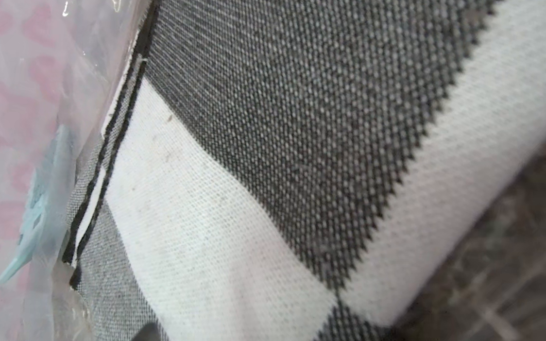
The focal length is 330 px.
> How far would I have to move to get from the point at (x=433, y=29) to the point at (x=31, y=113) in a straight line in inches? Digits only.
20.8
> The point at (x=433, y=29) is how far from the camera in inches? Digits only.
3.1
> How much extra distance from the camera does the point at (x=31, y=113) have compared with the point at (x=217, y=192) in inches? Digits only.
12.2
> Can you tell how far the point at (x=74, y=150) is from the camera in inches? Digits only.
13.4
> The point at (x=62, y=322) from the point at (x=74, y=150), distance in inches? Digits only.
6.2
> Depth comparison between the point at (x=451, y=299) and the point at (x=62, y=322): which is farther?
point at (x=62, y=322)
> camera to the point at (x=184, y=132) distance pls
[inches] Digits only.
6.2
